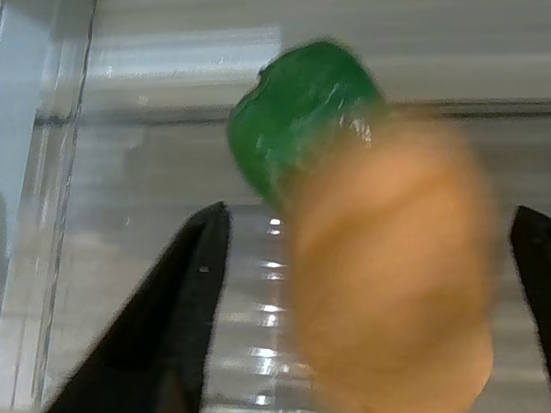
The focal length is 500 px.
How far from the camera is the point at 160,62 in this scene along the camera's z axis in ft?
1.143

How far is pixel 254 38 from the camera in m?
0.332

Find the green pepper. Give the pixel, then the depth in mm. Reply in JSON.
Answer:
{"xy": [298, 114], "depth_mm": 217}

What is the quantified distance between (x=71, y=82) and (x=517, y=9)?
293 mm

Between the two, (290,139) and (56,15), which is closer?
(290,139)

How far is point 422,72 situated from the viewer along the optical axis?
0.318 meters

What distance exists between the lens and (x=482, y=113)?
0.336 meters

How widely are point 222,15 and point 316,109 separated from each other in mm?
150

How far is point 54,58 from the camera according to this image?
1.179ft

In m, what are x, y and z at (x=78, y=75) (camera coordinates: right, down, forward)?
(-0.132, -0.088, 0.362)

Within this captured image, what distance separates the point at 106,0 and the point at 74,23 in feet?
0.090

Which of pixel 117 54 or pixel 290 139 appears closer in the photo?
pixel 290 139

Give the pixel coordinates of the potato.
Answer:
[387,282]

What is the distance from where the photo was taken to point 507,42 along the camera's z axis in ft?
0.986

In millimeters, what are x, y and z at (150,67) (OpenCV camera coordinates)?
(-82, -92, 352)

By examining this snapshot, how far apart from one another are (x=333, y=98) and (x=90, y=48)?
21.0 centimetres

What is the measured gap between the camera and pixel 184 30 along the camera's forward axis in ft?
1.112

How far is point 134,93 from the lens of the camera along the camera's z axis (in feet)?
1.197

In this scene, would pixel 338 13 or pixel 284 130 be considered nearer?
pixel 284 130
